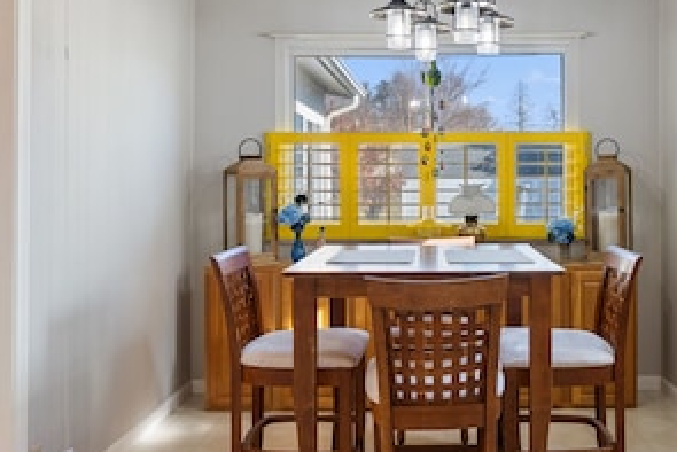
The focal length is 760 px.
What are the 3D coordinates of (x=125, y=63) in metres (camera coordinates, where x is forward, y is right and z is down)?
(3.60, -0.96, -0.75)

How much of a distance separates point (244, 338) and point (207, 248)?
1.59 metres

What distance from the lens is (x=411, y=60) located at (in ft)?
14.8

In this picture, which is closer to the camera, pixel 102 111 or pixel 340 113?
pixel 102 111

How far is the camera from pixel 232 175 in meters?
4.58

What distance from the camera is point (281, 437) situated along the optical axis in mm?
3873

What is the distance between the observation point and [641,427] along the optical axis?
3.69m

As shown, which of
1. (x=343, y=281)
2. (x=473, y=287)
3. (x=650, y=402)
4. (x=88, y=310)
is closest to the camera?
(x=473, y=287)

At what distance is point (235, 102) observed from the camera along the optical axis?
4.58 metres

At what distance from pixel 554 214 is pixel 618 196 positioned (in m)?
0.39

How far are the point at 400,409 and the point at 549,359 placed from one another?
54 cm

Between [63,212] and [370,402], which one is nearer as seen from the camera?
[370,402]

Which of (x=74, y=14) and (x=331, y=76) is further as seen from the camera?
(x=331, y=76)

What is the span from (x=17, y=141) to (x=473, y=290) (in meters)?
1.58

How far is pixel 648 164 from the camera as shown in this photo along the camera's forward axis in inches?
168

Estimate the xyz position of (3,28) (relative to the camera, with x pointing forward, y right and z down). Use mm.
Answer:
(2631, -1084, -655)

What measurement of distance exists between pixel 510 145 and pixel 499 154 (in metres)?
0.09

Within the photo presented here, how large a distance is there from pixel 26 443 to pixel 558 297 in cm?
259

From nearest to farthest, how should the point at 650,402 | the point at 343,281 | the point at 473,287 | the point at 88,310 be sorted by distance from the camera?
the point at 473,287 < the point at 343,281 < the point at 88,310 < the point at 650,402

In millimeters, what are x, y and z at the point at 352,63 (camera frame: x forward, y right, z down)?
(4593, 95, -996)

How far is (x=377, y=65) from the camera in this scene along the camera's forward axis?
457 cm

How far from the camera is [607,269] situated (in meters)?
3.01

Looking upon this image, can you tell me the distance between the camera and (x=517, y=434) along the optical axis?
273 cm
